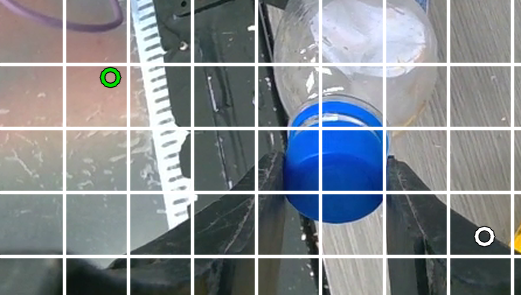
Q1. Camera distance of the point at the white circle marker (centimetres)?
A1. Approx. 8.3 cm.

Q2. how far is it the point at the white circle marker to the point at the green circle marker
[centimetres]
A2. Approx. 49.1 cm.

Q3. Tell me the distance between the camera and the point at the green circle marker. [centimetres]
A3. Approx. 53.0 cm.

